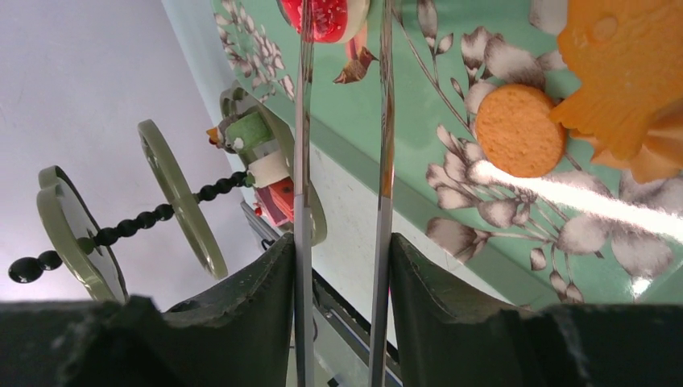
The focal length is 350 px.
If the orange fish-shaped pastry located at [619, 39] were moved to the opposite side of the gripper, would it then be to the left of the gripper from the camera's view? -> Yes.
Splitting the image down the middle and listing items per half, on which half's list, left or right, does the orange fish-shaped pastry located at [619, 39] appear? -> Right.
